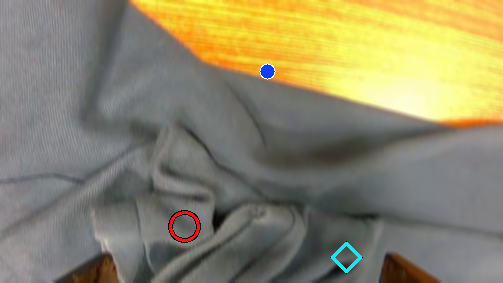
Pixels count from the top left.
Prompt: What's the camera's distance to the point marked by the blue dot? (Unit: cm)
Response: 20.7 centimetres

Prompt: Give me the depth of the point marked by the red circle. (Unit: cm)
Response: 19.4 centimetres

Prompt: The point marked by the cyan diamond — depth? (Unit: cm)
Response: 23.7 centimetres

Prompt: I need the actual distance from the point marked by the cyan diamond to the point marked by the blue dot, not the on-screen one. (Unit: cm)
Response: 14.1 centimetres

